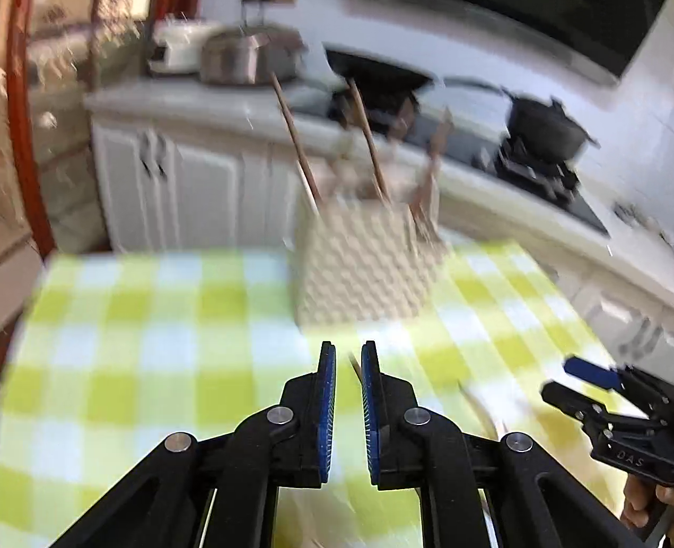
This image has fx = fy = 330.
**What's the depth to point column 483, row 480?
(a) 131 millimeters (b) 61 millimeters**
b

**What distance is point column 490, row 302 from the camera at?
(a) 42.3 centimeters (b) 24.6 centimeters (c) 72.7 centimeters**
a

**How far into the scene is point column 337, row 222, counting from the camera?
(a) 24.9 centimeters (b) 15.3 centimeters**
a

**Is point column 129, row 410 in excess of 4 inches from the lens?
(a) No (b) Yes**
b

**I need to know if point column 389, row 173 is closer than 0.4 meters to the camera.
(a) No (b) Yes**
b

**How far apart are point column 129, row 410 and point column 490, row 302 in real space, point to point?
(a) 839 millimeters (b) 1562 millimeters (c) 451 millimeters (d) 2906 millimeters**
c

